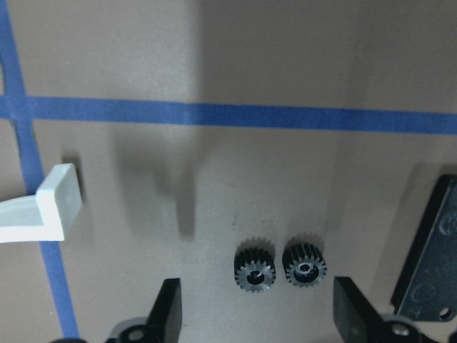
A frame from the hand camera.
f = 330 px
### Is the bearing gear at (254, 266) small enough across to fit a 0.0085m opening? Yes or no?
no

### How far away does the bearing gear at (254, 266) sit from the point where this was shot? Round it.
0.17m

